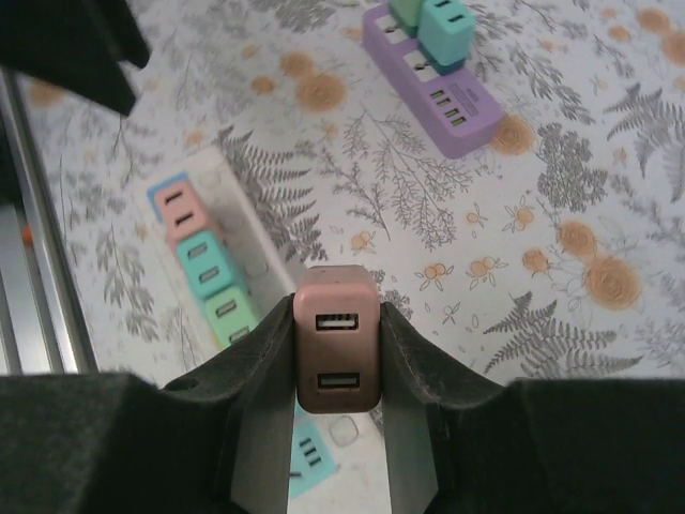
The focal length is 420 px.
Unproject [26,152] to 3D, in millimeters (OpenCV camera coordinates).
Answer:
(-292, -94, 382)

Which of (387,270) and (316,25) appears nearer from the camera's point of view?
(387,270)

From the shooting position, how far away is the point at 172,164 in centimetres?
36.9

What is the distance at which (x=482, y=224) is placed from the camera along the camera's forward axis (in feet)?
1.10

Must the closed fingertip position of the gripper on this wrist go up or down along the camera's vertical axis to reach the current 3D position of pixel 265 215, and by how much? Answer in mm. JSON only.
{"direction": "up", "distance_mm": 52}

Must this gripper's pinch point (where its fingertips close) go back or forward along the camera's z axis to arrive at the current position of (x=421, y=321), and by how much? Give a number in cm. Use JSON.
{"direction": "forward", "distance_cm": 16.3}

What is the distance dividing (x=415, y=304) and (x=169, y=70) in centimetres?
32.6

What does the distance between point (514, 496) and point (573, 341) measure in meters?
0.31

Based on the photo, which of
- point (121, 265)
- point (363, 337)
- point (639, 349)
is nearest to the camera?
point (363, 337)

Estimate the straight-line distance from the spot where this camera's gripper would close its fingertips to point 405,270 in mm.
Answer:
183

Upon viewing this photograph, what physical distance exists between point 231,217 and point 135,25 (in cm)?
13.4

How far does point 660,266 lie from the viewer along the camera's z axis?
31.8 cm

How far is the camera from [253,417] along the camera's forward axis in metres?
0.06

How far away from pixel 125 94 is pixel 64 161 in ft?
0.77

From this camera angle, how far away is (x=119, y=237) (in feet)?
1.14

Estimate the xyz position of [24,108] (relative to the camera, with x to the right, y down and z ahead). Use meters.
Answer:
(-0.307, -0.140, 0.399)

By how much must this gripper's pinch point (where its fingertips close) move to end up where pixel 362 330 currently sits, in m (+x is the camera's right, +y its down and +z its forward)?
(0.007, 0.003, -0.024)

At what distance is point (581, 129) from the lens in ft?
1.19

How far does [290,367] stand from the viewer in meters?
0.10

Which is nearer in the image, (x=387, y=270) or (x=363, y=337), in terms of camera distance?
(x=363, y=337)

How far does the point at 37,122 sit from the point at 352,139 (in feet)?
0.98

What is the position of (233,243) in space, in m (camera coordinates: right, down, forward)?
(-0.081, -0.009, 0.307)

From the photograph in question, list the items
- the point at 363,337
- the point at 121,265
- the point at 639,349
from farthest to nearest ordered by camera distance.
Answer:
the point at 121,265, the point at 639,349, the point at 363,337

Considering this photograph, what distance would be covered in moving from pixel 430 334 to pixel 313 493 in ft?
0.43

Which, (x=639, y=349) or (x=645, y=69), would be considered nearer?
(x=639, y=349)

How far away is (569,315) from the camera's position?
1.012 ft

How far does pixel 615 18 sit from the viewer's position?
1.328 ft
